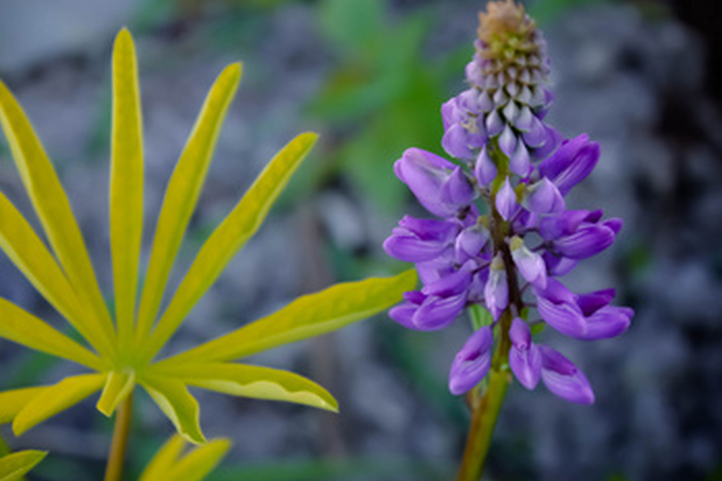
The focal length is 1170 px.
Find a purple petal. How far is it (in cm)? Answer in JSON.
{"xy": [523, 355], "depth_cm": 24.1}
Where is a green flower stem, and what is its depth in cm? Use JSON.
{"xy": [482, 426], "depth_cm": 25.2}
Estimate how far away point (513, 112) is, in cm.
23.8
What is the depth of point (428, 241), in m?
0.256
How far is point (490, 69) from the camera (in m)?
0.236
